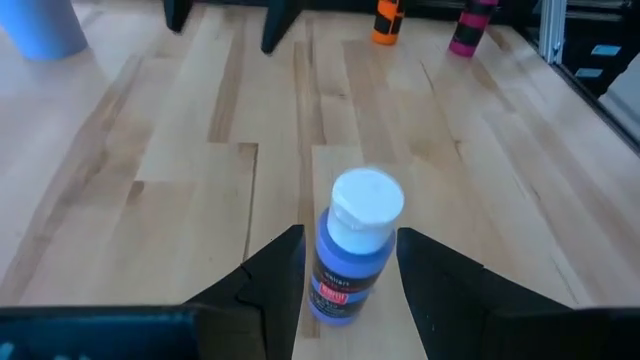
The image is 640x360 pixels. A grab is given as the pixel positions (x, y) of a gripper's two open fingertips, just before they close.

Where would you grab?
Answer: [[293, 223], [414, 265]]

